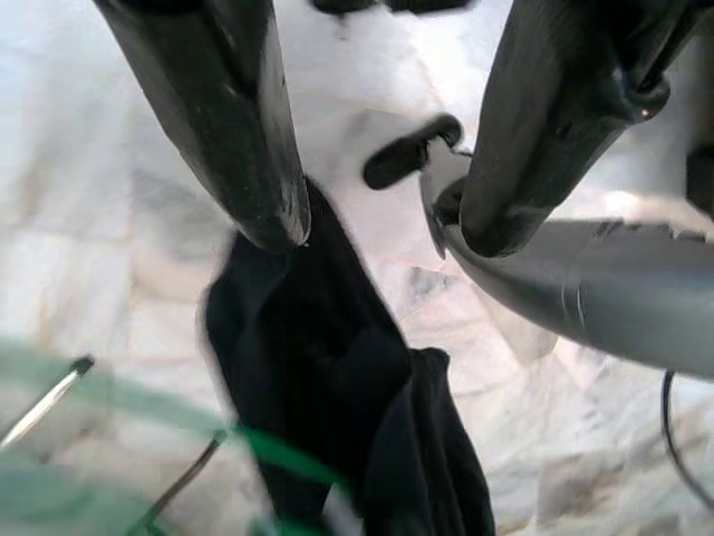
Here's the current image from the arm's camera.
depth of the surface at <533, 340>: 40.1 in.
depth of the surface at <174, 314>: 33.3 in.
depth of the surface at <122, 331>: 33.2 in.
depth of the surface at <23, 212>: 27.9 in.
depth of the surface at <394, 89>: 27.3 in.
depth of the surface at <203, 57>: 3.1 in.
